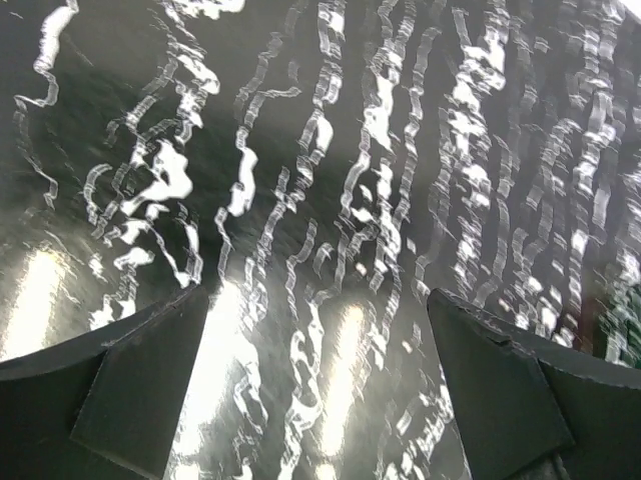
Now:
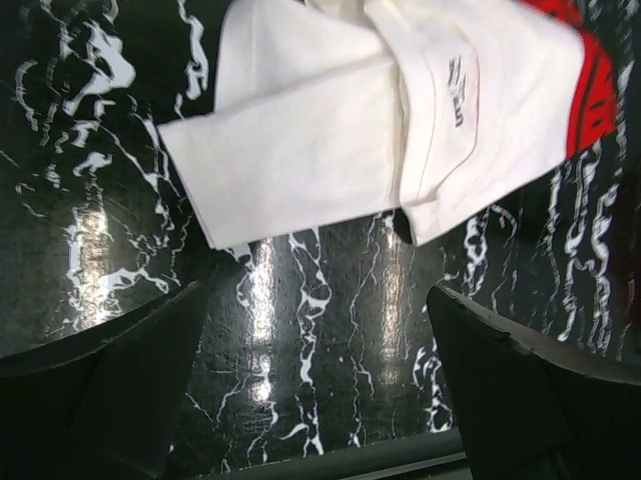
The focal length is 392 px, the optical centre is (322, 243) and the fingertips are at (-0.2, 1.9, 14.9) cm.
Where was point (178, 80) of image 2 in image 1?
[223, 196]
